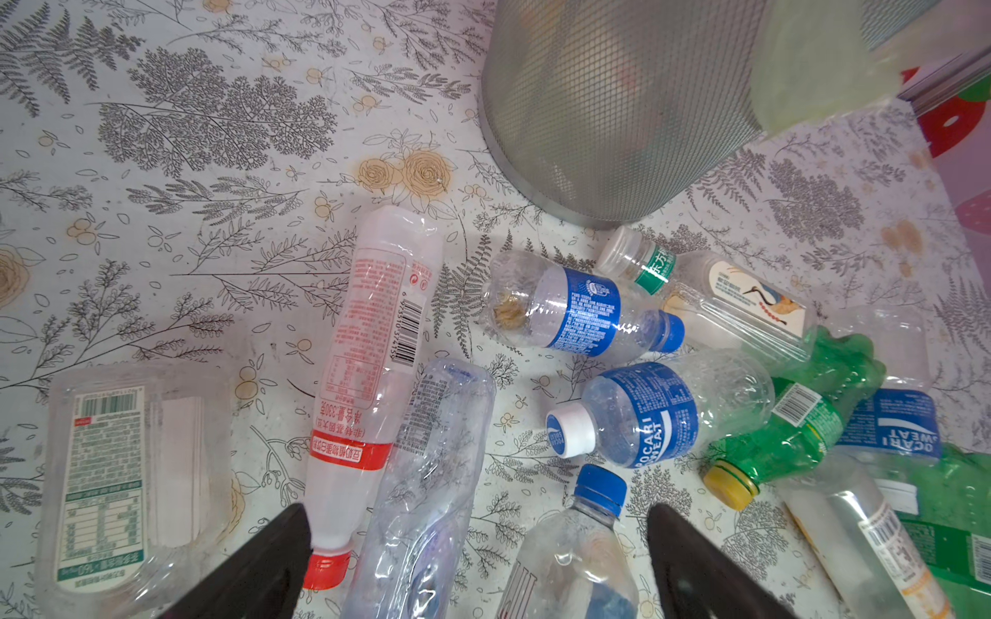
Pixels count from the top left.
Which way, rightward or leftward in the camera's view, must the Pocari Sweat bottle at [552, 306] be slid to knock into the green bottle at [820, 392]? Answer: rightward
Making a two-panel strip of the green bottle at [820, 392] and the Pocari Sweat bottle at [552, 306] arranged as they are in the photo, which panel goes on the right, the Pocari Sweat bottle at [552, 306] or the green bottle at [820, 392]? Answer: the green bottle
